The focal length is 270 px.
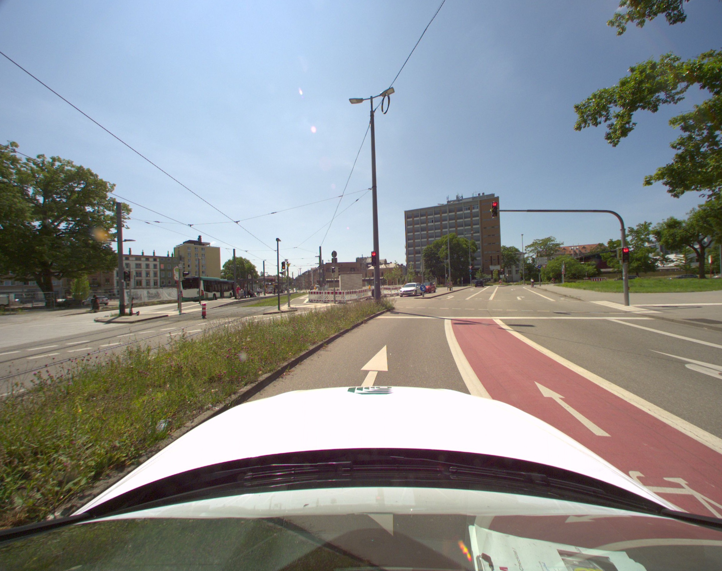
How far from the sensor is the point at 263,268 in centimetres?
5589

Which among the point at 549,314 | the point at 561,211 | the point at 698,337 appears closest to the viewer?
the point at 698,337

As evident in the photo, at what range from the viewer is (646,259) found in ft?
229

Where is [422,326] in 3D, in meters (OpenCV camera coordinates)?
(1.96, 1.46, 9.39)

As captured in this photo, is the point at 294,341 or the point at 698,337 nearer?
the point at 294,341

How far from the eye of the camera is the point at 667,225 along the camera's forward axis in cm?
4083

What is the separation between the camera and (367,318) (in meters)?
11.1

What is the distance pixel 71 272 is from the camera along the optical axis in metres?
38.4

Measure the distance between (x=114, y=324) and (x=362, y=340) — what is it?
14694 millimetres

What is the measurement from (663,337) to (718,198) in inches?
387

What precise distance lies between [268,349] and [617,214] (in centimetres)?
1906

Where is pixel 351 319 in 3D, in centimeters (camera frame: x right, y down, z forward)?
(-51, 125, 975)

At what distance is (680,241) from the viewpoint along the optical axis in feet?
129

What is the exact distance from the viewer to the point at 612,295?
20.7m

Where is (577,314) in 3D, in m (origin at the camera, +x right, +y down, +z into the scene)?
(9.27, 1.33, 11.85)

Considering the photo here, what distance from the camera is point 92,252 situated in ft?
129

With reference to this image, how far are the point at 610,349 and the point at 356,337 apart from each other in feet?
19.5

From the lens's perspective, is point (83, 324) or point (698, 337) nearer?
point (698, 337)

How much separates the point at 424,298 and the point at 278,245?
13.5 metres

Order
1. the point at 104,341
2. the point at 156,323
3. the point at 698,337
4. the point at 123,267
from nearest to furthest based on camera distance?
the point at 698,337 < the point at 104,341 < the point at 156,323 < the point at 123,267

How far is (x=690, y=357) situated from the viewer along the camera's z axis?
17.4ft

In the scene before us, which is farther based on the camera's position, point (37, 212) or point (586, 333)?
point (37, 212)

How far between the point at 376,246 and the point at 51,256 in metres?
42.4
